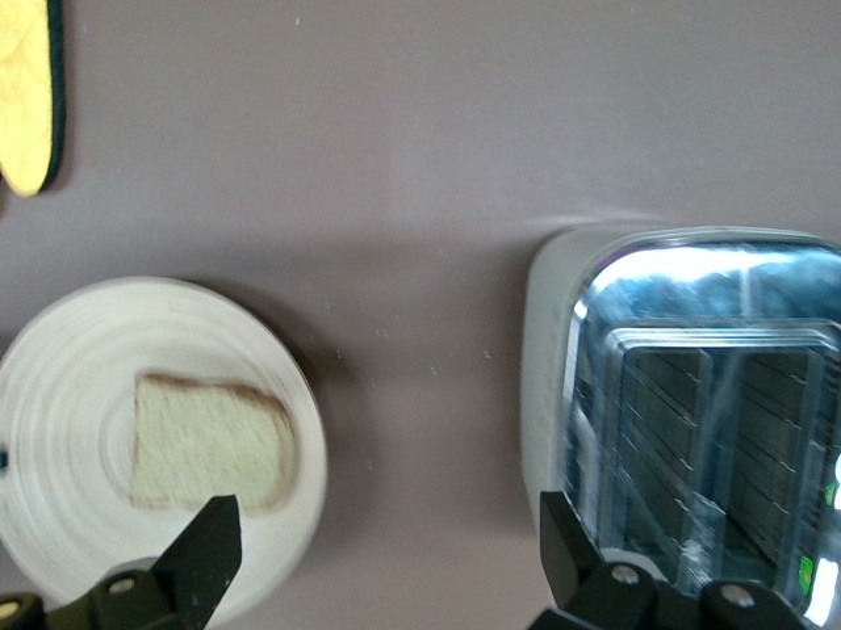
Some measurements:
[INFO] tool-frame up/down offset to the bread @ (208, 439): 77 mm down
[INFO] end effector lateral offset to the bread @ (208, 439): 173 mm to the left
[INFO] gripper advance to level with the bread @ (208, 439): 268 mm
